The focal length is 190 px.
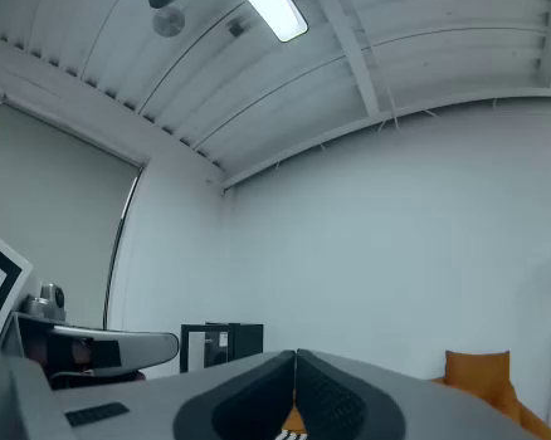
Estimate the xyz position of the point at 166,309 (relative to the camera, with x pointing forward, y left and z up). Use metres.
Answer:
(1.492, 1.009, -0.774)

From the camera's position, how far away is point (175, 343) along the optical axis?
12.5 centimetres

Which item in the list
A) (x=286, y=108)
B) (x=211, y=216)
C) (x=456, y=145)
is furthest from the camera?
(x=211, y=216)

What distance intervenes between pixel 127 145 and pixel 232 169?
3.997 ft

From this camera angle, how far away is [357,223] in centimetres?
139.4

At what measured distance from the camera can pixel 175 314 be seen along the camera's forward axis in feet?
5.033

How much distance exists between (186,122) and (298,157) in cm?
123.0

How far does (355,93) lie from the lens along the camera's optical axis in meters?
1.523

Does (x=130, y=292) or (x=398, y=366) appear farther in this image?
(x=130, y=292)

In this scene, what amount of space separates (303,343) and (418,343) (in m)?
0.815

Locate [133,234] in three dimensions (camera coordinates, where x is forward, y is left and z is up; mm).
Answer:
(1492, 1241, -81)

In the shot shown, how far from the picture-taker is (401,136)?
1.463 m

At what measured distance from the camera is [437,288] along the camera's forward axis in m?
0.892

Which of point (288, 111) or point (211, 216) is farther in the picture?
point (211, 216)

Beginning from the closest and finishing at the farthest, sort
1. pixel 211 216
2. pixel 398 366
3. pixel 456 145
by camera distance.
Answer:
pixel 398 366, pixel 456 145, pixel 211 216

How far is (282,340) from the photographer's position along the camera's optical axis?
134.6 centimetres

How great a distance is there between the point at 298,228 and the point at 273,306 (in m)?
0.727

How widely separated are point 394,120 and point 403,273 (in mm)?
1407

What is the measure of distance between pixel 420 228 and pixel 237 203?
1.968 meters

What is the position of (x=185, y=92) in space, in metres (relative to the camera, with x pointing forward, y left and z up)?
(1.582, 0.821, 1.189)

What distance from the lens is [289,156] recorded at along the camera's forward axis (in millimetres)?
2171

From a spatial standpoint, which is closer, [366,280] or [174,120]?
[366,280]

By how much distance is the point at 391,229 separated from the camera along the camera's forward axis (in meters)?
1.221
